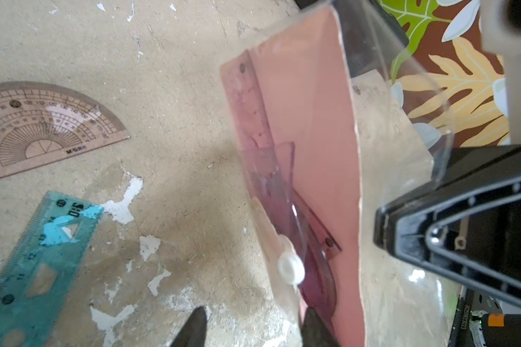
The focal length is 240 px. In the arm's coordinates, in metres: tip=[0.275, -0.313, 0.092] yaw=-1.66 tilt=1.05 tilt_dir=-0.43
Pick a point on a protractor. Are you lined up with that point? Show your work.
Protractor: at (12, 126)
Going straight down, the gripper lands at: (196, 321)
Gap right in the picture ≈ -0.126 m
Gap up in the picture ≈ 0.098 m
Picture right, in the arm's axes = (cos(yaw), sin(yaw)) = (cos(-1.66), sin(-1.66)) = (-0.089, -0.996)
Picture up, in the arm's axes = (-sin(yaw), cos(yaw)) = (0.996, -0.089)
Move = gap right × picture right + gap up × picture up = -0.126 × (-0.089, -0.996) + 0.098 × (0.996, -0.089) = (0.109, 0.117) m
New position = tip + move = (0.275, -0.313) + (0.109, 0.117) = (0.384, -0.196) m
Distance to move = √(0.109² + 0.117²) = 0.160 m
Lined up (within 0.02 m)? 0.160 ≥ 0.02, so no
